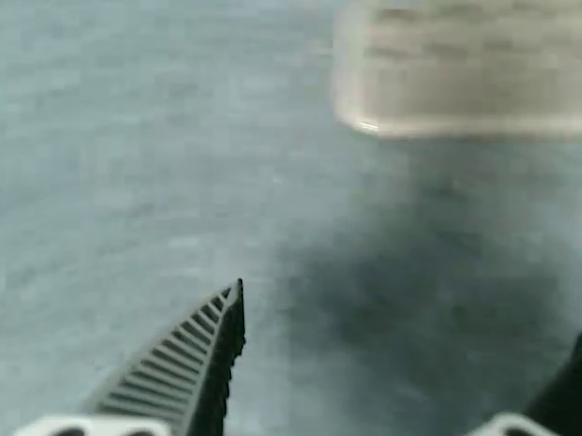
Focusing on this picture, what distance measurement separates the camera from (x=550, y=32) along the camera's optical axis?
0.484 feet

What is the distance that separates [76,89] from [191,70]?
49 millimetres

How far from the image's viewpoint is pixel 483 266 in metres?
0.14

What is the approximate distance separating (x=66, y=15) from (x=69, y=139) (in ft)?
0.20

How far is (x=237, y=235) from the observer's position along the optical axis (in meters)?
0.15

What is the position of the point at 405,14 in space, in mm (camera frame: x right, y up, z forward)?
(42, 75, 156)

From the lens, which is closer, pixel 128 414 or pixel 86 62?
pixel 128 414

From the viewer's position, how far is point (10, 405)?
14.7 centimetres

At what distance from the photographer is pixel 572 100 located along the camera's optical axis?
0.469ft

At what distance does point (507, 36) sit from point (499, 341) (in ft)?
0.34

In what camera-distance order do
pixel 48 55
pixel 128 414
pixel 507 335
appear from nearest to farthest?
pixel 128 414, pixel 507 335, pixel 48 55

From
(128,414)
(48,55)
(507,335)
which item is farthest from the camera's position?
(48,55)

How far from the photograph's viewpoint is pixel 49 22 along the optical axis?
18.0 centimetres

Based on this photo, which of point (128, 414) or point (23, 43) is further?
point (23, 43)

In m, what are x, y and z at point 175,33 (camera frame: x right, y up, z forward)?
(-0.047, 0.075, 0.169)

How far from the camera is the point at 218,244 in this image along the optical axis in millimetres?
150

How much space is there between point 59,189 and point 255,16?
0.335ft

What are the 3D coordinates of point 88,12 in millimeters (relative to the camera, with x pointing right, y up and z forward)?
(-86, 88, 178)

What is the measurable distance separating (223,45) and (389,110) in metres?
0.07

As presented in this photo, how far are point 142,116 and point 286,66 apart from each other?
0.194 ft

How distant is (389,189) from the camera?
0.483 feet

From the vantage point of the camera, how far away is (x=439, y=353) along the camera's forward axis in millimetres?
136
